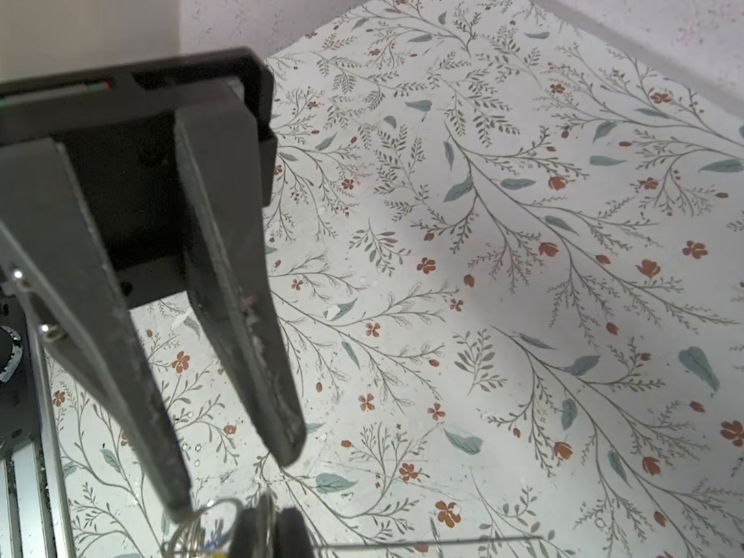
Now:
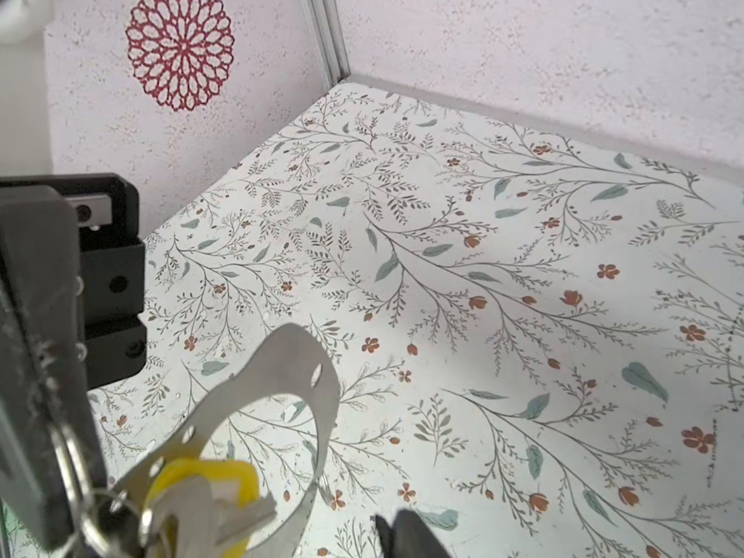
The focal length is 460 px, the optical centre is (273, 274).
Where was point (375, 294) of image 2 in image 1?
[441, 215]
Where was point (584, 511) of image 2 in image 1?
[604, 468]
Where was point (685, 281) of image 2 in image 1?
out of view
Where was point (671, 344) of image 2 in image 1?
[739, 338]
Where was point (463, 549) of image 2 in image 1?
[480, 473]
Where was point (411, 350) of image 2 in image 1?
[468, 280]
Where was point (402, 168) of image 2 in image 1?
[498, 82]
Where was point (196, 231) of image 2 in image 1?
hidden
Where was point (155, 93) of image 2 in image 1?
out of view
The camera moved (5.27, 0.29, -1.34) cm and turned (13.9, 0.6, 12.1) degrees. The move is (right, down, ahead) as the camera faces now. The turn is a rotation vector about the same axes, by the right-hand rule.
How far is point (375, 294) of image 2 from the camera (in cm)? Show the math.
In image 1: (441, 215)
Lens distortion: small
Corrected for the turn = (441, 215) rotated by (-13.9, -0.6, -12.1) degrees = (430, 293)
Disparity in x = 430 - 375 = 55 px
Pixels from centre = 430 - 273 = 157 px
Depth = (focal length * move right - pixels from centre * move ahead) / disparity = (460 * 5.27 - 157 * (-1.34)) / 55 = (2424.2 - (-210.38)) / 55 = 2634.58 / 55 = 47.9 cm
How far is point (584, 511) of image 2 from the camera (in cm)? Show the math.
In image 1: (604, 468)
Lens distortion: small, but non-square pixels can throw off triangulation
Depth ~ 30.2 cm
